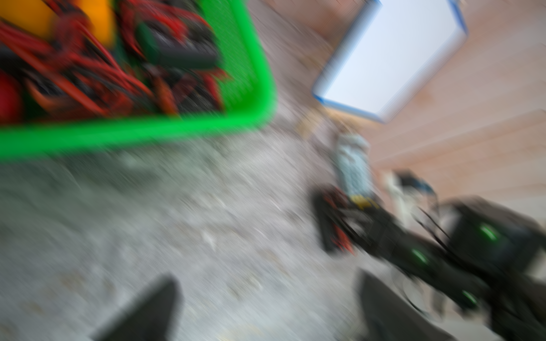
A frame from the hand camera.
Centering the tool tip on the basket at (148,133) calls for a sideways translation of 9 cm left.
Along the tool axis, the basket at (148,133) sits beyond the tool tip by 8 cm.
